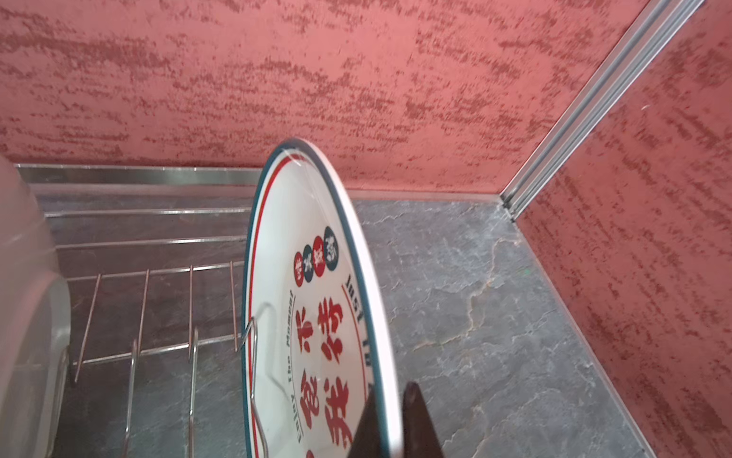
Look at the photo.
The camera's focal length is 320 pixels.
Give me the range from the camera to the red-character plate at (313, 340). (Unit: inches)
6.3 inches
How far does the spot at (710, 29) lie from the point of view of this shot? (Unit: inches)
12.1 inches
camera to the spot at (241, 107) distance pls
(Unit: inches)
12.6 inches
Camera-wise, the spot at (692, 345) or the spot at (260, 254), which is closer?
the spot at (260, 254)
What's the z-distance of the spot at (319, 401) from the camera? (Unit: inches)
6.0 inches
Is the separation between the spot at (543, 96) and the camera under 30 inches? Yes or no?
yes
distance from the red-character plate at (313, 340) to the spot at (303, 394)? (Unit: inches)
1.3 inches
